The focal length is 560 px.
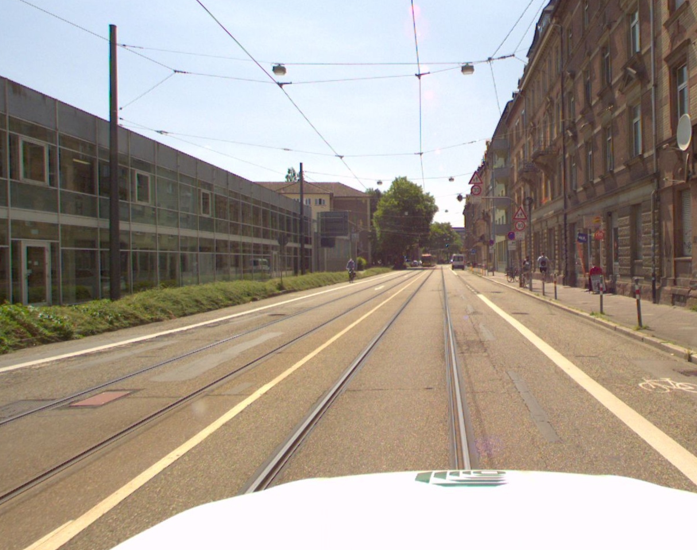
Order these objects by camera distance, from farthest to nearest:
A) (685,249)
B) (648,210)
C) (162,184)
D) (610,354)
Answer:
(162,184), (648,210), (685,249), (610,354)

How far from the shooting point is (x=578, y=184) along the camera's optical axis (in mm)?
25763

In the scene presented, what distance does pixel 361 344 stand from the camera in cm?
1020

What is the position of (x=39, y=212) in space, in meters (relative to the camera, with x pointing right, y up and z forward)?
(-9.65, 2.04, 20.21)

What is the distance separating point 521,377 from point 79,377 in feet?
19.0

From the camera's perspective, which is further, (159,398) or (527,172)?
(527,172)

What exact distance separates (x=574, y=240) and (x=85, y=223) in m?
21.8

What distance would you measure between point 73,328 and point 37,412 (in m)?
7.71

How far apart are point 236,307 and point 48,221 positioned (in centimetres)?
735

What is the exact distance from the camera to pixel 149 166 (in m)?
27.4

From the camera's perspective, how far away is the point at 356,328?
12.6m

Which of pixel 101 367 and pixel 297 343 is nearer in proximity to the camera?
pixel 101 367

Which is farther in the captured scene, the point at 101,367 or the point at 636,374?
the point at 101,367

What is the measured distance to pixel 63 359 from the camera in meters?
10.0

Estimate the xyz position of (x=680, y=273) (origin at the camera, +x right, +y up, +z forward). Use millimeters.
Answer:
(9554, 12, 14517)

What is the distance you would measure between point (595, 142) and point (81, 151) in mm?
20246

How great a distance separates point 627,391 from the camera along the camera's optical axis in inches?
236

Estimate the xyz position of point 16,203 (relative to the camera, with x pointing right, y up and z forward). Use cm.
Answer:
(-988, 219, 1935)

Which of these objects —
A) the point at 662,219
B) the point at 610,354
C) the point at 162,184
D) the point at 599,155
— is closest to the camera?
the point at 610,354

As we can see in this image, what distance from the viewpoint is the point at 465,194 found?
2948cm

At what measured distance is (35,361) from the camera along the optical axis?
9955 mm

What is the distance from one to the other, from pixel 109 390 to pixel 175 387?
711 mm

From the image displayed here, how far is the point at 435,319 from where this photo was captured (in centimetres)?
1429
